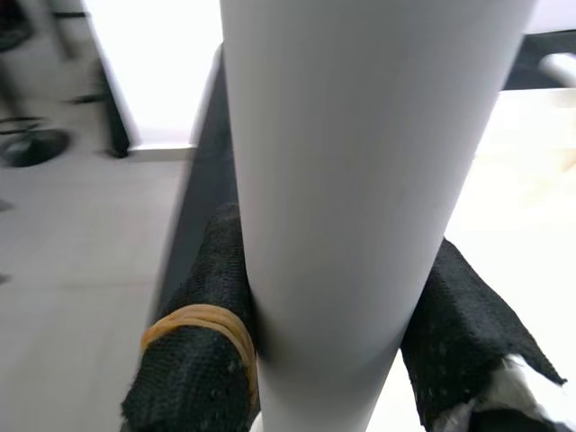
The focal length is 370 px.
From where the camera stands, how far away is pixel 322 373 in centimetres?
6.9

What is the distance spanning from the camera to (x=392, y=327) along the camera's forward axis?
6.4cm

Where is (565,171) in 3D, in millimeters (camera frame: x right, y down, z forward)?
(241, -34, 315)

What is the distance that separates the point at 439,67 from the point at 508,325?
0.042 m

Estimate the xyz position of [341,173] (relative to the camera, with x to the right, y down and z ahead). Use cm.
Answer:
(0.8, -0.6, 5.7)

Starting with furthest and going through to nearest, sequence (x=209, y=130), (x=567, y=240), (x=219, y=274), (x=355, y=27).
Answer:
(x=209, y=130), (x=567, y=240), (x=219, y=274), (x=355, y=27)

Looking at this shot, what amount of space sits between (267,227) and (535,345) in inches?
1.88

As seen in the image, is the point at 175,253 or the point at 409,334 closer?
the point at 409,334

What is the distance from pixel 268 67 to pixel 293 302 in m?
0.037

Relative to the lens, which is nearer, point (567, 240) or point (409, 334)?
point (409, 334)

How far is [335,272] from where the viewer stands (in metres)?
0.055

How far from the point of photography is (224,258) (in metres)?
0.068

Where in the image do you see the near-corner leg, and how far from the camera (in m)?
[351, 180], 0.057 m

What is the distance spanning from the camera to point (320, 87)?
0.164 ft

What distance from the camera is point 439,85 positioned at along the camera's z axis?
0.160 feet

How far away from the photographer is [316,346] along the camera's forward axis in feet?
0.210

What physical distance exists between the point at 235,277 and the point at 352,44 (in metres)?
0.042

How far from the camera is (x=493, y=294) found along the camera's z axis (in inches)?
2.45
